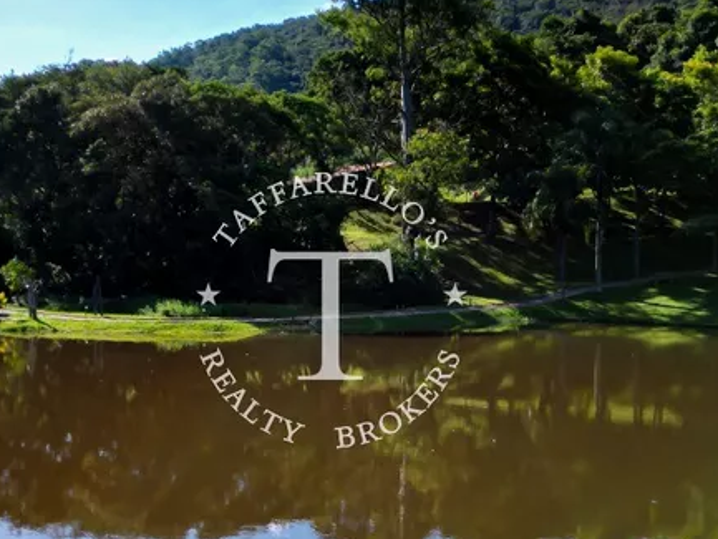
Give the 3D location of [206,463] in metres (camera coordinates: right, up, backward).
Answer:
(-2.18, -2.78, -13.58)

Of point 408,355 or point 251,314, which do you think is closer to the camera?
point 408,355

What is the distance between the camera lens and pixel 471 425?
16.3 m

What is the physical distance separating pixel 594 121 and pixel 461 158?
441 centimetres

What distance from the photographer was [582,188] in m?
31.4

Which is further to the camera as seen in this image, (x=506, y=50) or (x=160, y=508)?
(x=506, y=50)

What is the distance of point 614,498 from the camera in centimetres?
1214

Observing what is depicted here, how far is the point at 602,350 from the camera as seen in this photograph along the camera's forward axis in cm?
2482

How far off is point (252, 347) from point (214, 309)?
5165mm

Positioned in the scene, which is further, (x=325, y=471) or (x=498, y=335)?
(x=498, y=335)

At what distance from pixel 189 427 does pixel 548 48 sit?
31382 mm

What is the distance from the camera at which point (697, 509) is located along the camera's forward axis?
1169cm

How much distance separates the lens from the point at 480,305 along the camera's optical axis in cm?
3056

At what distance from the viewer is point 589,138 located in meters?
31.5

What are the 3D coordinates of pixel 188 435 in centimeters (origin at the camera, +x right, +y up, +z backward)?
(-273, -265, -1517)

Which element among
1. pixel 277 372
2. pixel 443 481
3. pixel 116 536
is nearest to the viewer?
pixel 116 536

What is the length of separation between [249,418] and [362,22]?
21017 mm

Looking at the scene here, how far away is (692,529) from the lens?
10993mm

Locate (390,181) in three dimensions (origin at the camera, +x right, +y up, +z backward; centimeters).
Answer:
(101, 284, -3158)

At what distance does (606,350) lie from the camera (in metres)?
24.8

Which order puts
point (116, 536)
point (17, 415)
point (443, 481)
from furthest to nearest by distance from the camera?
point (17, 415) → point (443, 481) → point (116, 536)

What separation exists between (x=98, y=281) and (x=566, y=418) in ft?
63.0

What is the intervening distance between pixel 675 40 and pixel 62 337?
39.1 m
